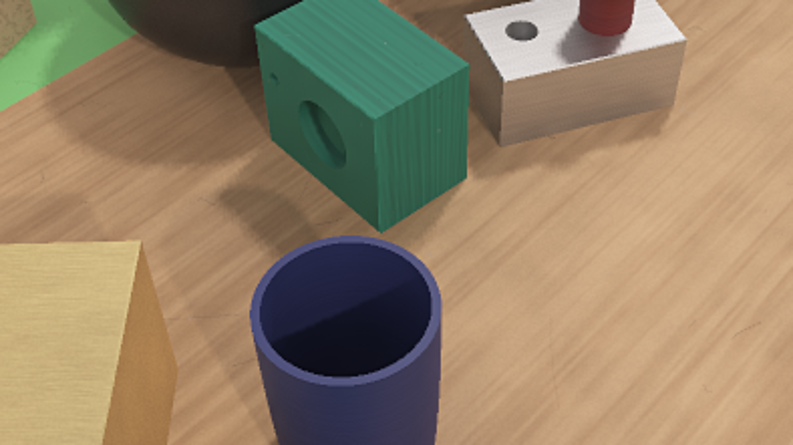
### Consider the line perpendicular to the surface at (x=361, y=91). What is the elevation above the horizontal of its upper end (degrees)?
89°

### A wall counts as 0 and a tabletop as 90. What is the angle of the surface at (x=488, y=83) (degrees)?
0°

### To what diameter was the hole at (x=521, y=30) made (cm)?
1.2 cm

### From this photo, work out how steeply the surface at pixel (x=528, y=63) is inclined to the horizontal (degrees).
1°

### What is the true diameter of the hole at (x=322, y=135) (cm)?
2.5 cm

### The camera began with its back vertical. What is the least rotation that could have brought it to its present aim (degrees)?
47°

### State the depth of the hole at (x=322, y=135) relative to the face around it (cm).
0.7 cm

